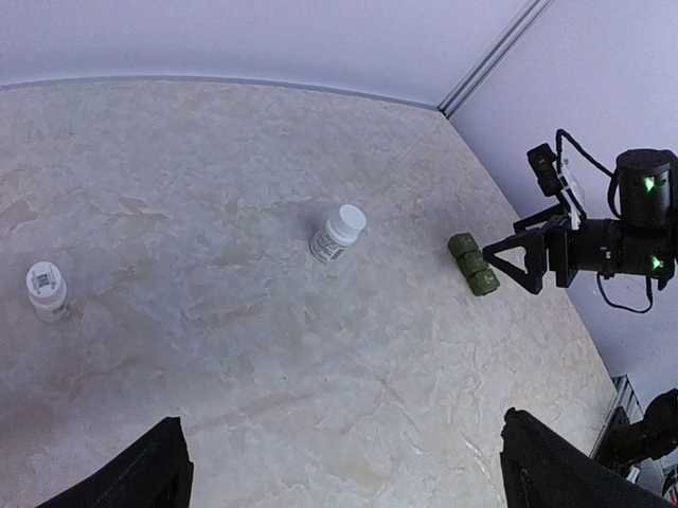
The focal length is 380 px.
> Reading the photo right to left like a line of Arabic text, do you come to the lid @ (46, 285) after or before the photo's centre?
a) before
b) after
b)
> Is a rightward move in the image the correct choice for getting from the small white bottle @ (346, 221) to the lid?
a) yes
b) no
b)
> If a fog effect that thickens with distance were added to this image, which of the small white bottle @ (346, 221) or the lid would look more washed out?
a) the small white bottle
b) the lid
a)
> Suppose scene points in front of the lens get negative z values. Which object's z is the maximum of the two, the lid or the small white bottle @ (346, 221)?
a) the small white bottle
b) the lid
b)
